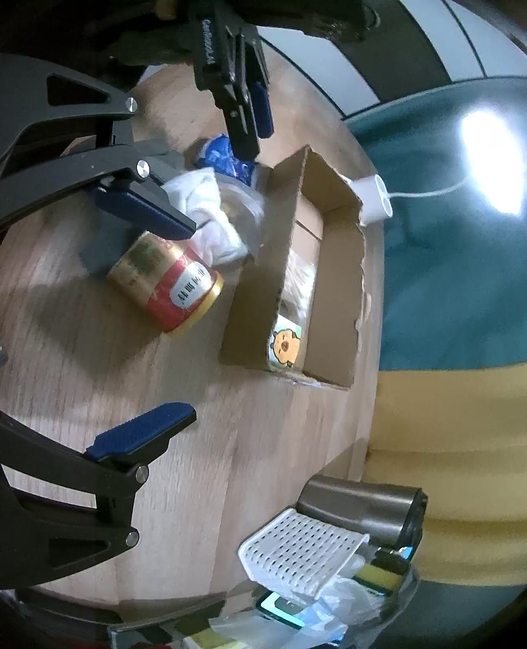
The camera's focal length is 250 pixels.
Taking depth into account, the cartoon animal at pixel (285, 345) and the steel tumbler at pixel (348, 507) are 218 millimeters apart.
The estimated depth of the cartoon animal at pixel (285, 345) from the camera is 231 millimeters.
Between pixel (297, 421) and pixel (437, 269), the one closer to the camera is pixel (297, 421).
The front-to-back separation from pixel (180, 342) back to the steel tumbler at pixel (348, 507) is 36 millimeters.
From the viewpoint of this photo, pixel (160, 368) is 179 millimeters away.
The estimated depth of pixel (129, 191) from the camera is 65 millimeters.
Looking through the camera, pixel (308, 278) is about 264 millimeters away.
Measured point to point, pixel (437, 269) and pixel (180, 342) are 513 millimeters apart.
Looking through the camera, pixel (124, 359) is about 160 millimeters away.
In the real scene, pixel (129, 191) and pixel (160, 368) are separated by 143 millimeters, point to point.
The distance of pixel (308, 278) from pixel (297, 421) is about 169 millimeters.
